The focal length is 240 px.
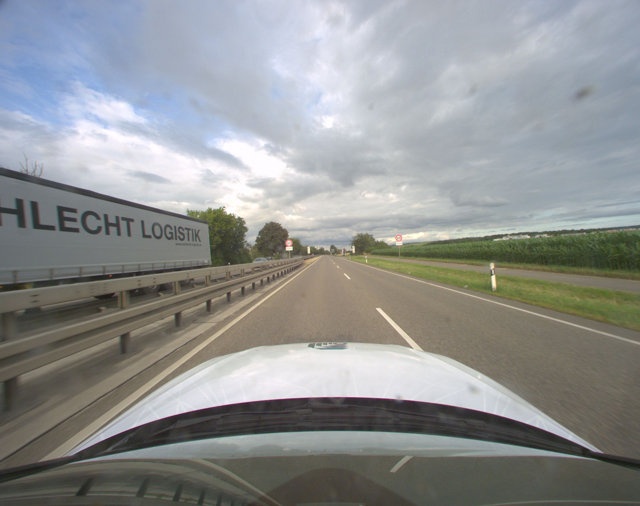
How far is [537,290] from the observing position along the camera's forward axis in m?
9.39

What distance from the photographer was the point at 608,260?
40.7ft

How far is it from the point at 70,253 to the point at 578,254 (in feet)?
77.1

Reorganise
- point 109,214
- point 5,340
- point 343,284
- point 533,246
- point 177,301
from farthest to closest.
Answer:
point 533,246 → point 343,284 → point 109,214 → point 177,301 → point 5,340

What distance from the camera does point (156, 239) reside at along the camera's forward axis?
11.3 meters

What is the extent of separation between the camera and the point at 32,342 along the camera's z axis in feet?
7.36

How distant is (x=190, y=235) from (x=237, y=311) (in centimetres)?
984

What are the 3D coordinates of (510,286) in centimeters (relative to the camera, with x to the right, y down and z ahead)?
(783, 147, 1009)

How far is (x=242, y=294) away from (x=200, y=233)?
8537mm

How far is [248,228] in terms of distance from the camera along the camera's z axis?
165 feet

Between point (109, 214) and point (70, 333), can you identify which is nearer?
point (70, 333)

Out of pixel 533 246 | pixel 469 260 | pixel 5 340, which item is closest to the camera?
pixel 5 340

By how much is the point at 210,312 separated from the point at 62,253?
5.13 m

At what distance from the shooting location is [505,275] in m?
13.8

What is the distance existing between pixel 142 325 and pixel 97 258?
22.9ft

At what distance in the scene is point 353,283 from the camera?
12200 mm

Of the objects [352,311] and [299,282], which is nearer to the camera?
[352,311]

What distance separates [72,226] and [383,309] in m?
9.90

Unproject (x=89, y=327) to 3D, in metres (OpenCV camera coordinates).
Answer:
(-2.72, 0.86, 2.76)

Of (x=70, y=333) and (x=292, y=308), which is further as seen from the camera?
(x=292, y=308)

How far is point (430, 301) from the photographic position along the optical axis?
7349mm

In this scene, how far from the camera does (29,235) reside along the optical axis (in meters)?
6.37

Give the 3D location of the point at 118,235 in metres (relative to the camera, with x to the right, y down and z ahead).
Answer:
(-7.92, -0.63, 9.23)
